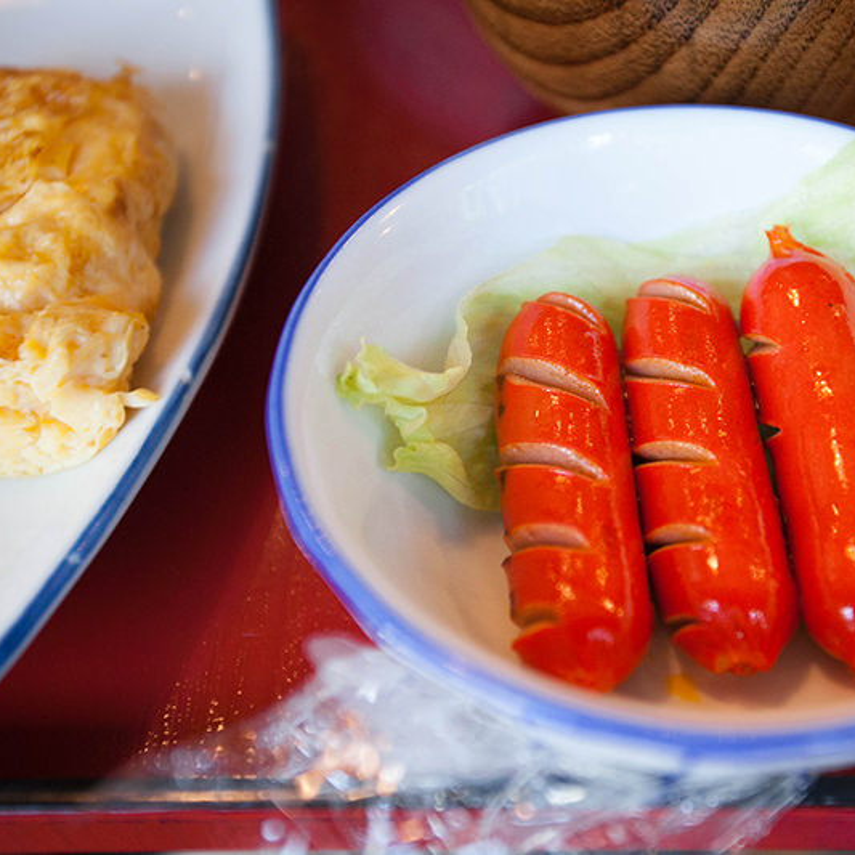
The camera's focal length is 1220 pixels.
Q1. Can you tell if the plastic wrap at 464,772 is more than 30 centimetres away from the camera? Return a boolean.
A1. false

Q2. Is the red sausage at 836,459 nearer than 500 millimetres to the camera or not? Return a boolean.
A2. true

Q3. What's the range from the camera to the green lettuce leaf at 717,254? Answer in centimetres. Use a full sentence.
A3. From the viewpoint of this photo, the green lettuce leaf at 717,254 is 24.3 centimetres away.

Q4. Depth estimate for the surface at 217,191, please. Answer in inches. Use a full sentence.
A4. In camera coordinates, the surface at 217,191 has a depth of 10.6 inches.

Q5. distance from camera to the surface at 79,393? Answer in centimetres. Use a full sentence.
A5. The estimated depth of the surface at 79,393 from the camera is 21.8 centimetres.

